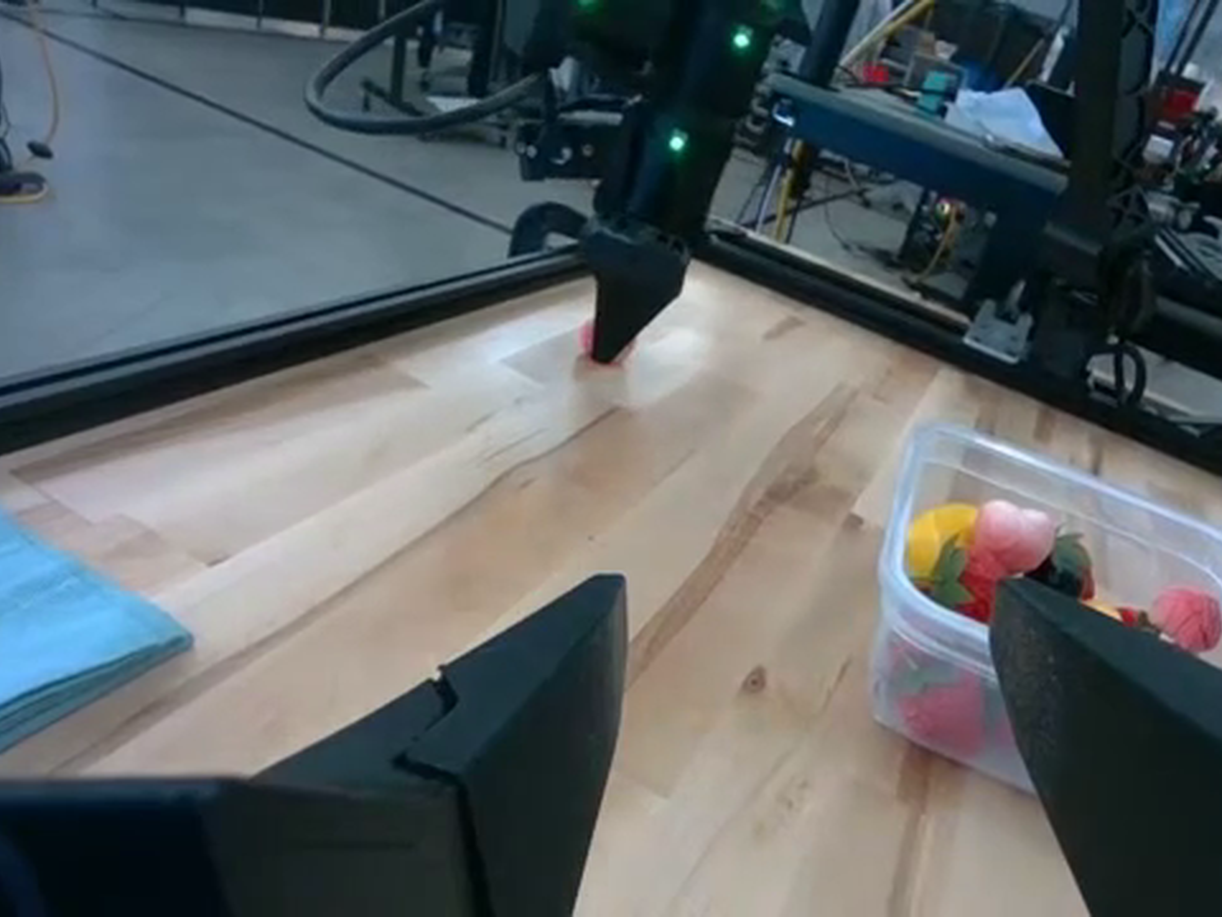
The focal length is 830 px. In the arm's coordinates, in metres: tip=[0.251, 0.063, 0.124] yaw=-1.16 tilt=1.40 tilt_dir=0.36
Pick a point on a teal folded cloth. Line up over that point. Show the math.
Teal folded cloth: at (6, 640)
Spot straight below the gripper: below the picture
Offset right in the picture ≈ -0.192 m
Offset up in the picture ≈ 0.096 m
Picture right, in the arm's axes = (cos(yaw), sin(yaw)) = (cos(-1.16), sin(-1.16)) = (0.399, -0.917)
Picture up, in the arm's axes = (-sin(yaw), cos(yaw)) = (0.917, 0.399)
Move = offset right · picture right + offset up · picture up = -0.192 · (0.399, -0.917) + 0.096 · (0.917, 0.399) = (0.011, 0.214) m
New position = tip + move = (0.251, 0.063) + (0.011, 0.214) = (0.262, 0.277) m
Length of the move = √(0.011² + 0.214²) = 0.214 m
Lined up before the move (within 0.02 m)? 0.214 ≥ 0.02, so no
